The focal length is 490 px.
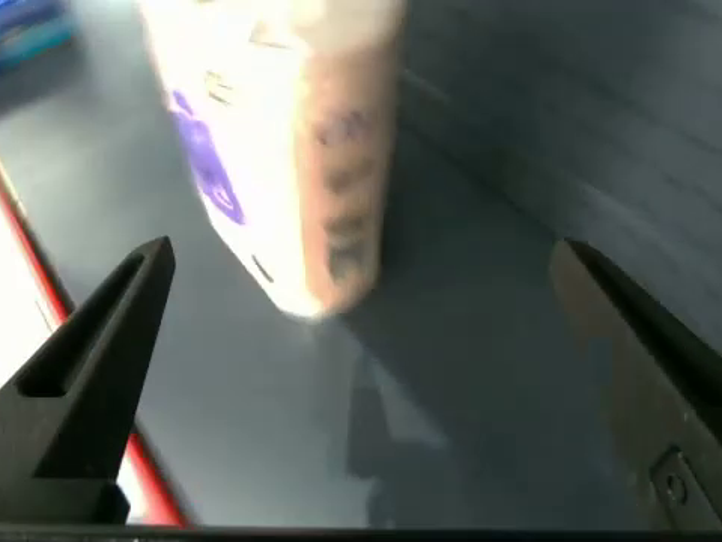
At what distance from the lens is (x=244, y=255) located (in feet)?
1.052

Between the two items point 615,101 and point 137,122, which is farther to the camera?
point 137,122

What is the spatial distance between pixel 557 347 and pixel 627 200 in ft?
0.311

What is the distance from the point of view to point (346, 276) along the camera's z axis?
29.7cm

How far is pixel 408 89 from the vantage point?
400mm

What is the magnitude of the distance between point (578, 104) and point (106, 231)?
33.4 cm

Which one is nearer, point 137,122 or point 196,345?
point 196,345

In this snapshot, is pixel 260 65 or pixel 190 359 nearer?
pixel 260 65

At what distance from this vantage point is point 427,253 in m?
0.351

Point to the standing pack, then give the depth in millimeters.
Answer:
(295, 152), 209 millimeters

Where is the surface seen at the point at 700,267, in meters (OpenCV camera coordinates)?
(0.185, -0.002, 0.287)

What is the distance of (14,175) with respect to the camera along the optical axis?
0.404 meters

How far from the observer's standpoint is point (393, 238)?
358 millimetres

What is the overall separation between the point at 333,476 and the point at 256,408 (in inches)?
2.36

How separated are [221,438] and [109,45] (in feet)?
1.453

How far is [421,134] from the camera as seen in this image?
1.356 ft

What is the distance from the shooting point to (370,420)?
0.291m

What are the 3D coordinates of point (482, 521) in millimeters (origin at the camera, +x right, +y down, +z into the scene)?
(62, 130, 264)
